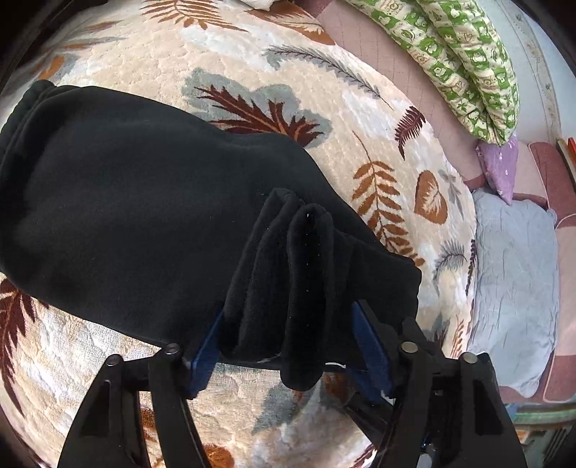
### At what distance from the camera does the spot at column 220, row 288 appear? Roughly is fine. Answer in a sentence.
The depth of the spot at column 220, row 288 is 134 mm.

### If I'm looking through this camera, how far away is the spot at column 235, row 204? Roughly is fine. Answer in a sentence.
As far as I can tell, the spot at column 235, row 204 is 149 mm from the camera.

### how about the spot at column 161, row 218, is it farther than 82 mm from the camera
yes

